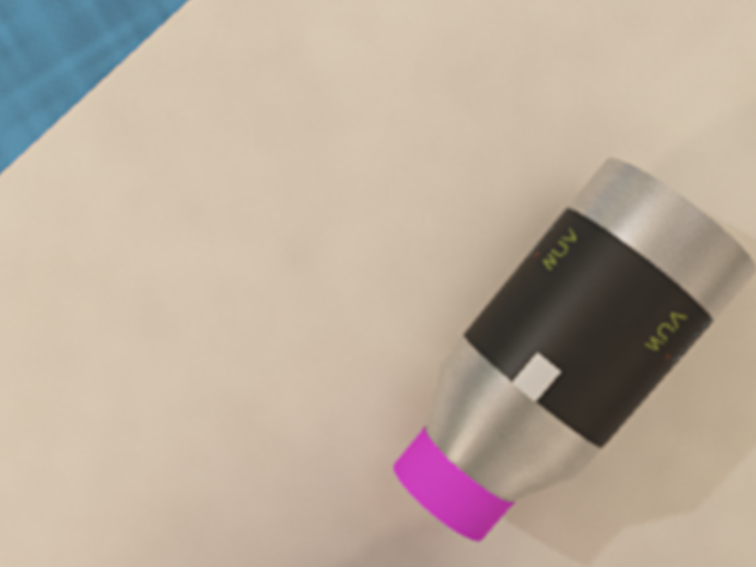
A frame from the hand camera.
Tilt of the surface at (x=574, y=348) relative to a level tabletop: 11 deg
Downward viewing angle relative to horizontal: 84 deg
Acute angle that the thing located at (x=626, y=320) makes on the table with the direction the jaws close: 52 deg
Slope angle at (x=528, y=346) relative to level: 33 deg
